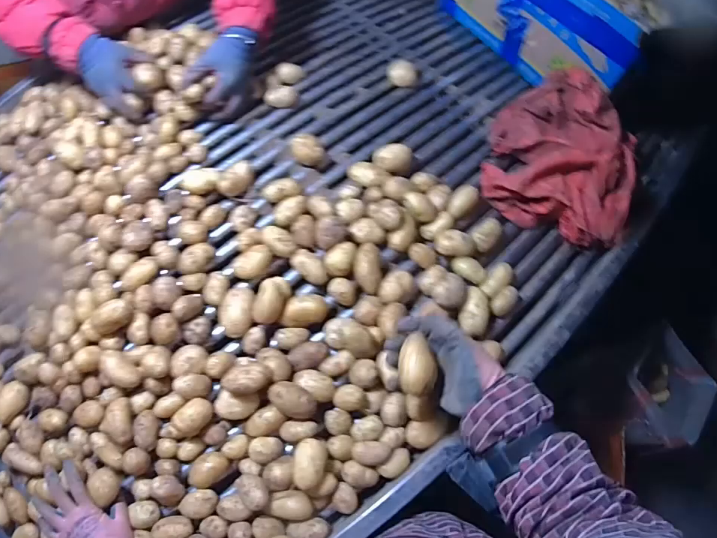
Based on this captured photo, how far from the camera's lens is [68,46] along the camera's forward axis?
575 mm

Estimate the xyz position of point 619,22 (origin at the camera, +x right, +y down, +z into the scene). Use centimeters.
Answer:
(42.2, -38.7, 57.3)

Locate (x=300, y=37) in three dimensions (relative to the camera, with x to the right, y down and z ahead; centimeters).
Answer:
(-11.1, -45.2, 81.9)

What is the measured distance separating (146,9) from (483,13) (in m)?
0.658

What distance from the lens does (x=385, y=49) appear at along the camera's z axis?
2.777 ft

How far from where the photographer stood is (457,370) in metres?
0.469

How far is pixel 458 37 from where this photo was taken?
0.880 meters

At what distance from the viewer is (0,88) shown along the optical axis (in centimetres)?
100.0

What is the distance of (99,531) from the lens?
1.423ft

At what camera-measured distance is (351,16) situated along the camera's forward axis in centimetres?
87.2

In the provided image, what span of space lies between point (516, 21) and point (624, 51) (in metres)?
0.229

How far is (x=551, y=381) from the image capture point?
114.1cm

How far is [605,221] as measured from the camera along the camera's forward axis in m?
0.659

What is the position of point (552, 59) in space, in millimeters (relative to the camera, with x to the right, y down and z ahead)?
(364, -382, 738)
